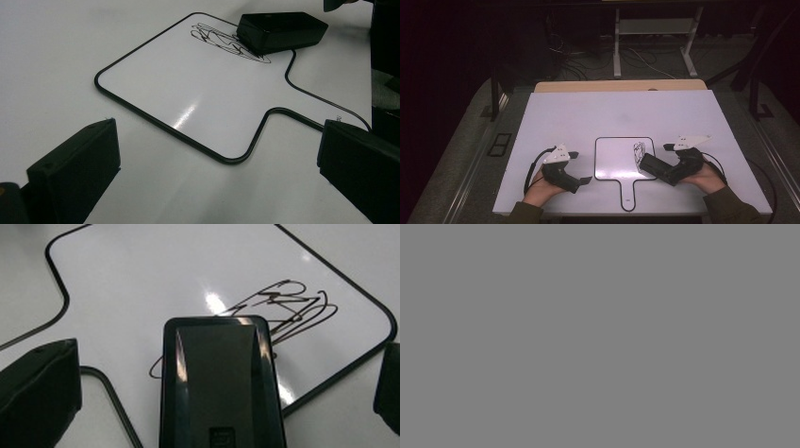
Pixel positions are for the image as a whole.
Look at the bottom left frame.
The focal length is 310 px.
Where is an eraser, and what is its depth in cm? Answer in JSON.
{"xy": [217, 404], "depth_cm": 12.7}
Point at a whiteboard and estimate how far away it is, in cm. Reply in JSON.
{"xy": [179, 262], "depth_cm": 22.1}
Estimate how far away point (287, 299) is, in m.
0.19
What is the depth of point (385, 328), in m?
0.18
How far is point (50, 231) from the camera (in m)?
0.26
